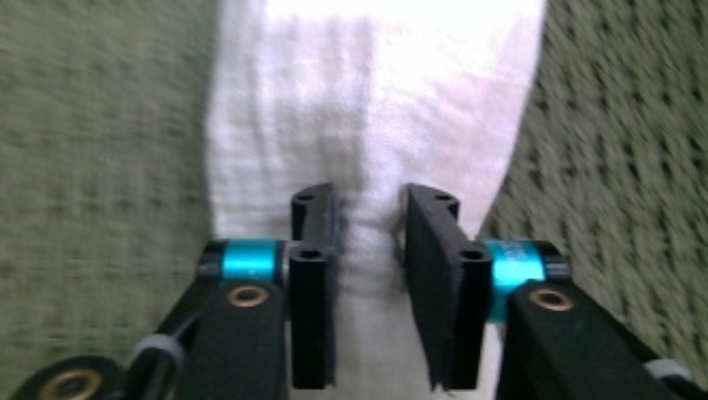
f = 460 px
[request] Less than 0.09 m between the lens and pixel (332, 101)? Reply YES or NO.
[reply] NO
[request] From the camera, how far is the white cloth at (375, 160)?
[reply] about 0.114 m
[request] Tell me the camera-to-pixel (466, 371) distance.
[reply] about 0.082 m
